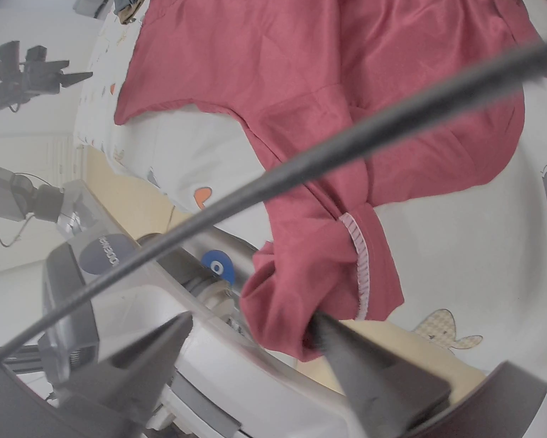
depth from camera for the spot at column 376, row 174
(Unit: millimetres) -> That's 113 millimetres.
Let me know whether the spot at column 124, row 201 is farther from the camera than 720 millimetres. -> Yes
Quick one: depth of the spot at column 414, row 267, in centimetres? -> Estimated at 12.8 centimetres.
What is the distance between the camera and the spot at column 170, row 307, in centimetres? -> About 14.1 centimetres from the camera.
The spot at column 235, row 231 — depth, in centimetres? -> 20.2 centimetres or so.
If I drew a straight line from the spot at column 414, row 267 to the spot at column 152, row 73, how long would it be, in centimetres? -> They're about 41.0 centimetres apart.
